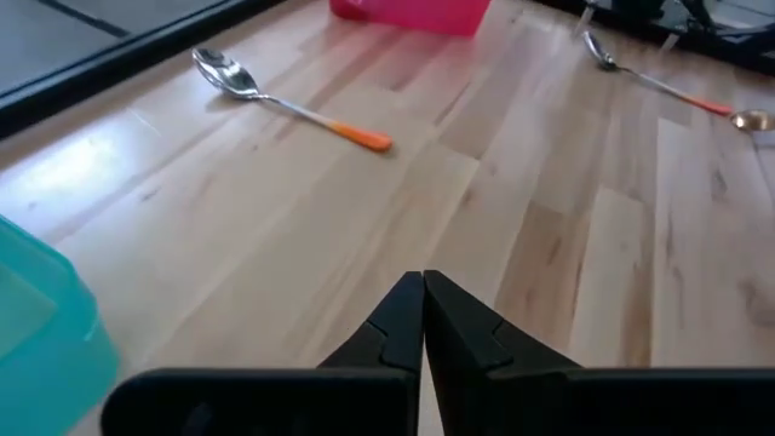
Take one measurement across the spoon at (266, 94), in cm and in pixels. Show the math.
Actual size ≈ 16.7 cm
Opposite edges: (192, 57), (381, 152)
Size in pixels = sqrt((381 - 192)^2 + (152 - 57)^2) = 212 px
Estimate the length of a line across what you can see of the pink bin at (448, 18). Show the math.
Actual size ≈ 15.4 cm
Opposite edges: (342, 18), (482, 18)
Size in pixels = 482 - 342 = 140 px
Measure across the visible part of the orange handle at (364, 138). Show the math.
Actual size ≈ 4.7 cm
Opposite edges: (333, 130), (392, 146)
Size in pixels = sqrt((392 - 333)^2 + (146 - 130)^2) = 61 px
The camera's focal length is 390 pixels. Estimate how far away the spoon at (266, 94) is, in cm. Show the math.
Distance from the camera = focal length * actual size / size in pixels = 390 * 16.7 / 212 = 30.7 cm
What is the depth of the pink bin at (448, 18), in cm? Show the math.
Distance from the camera = focal length * actual size / size in pixels = 390 * 15.4 / 140 = 42.9 cm
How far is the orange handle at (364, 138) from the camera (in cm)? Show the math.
Distance from the camera = focal length * actual size / size in pixels = 390 * 4.7 / 61 = 30.0 cm
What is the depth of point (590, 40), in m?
0.445
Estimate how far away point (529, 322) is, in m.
0.216
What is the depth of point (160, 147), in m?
0.266
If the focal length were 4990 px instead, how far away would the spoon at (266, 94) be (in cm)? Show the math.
Distance from the camera = focal length * actual size / size in pixels = 4990 * 16.7 / 212 = 393.1 cm
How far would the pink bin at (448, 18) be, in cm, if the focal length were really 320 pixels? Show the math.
Distance from the camera = focal length * actual size / size in pixels = 320 * 15.4 / 140 = 35.2 cm
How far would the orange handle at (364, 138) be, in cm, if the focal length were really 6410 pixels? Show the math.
Distance from the camera = focal length * actual size / size in pixels = 6410 * 4.7 / 61 = 493.9 cm
